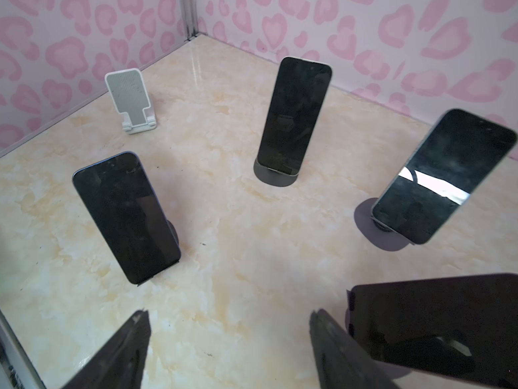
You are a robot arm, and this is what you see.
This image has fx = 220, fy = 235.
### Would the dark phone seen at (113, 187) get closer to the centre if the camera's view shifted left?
yes

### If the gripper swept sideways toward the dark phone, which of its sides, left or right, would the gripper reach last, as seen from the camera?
left

